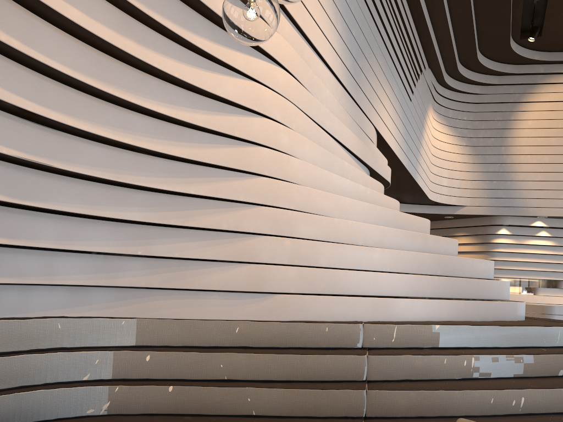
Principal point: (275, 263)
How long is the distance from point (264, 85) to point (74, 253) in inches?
58.9

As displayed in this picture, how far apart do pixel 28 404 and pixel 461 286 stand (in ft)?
10.6

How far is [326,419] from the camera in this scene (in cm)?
280

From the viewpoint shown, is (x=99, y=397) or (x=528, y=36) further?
(x=528, y=36)

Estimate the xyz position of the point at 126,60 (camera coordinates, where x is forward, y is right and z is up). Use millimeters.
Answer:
(2300, -708, 962)

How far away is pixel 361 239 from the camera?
11.7ft

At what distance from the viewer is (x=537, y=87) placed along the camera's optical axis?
9876 millimetres

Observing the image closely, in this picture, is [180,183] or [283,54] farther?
[283,54]

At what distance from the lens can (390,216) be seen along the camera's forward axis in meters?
4.01

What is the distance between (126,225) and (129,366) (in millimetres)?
789

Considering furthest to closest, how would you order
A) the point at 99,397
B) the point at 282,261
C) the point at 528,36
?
the point at 528,36, the point at 282,261, the point at 99,397

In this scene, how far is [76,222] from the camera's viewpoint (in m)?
2.48

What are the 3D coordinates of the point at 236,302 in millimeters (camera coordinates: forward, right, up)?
(2964, -243, -239)

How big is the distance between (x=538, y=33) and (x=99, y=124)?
9.65 meters

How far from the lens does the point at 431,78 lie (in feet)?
29.9

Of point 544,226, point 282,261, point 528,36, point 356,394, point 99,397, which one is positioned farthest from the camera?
point 544,226

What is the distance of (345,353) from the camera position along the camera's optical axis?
302cm

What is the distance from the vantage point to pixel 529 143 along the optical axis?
9.90m

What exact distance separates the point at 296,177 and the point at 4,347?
1.95 meters

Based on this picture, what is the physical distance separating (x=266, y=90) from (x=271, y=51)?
0.79 feet

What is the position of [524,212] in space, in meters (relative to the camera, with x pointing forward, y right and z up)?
(9.86, 5.06, 1.04)

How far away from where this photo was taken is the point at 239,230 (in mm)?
2915
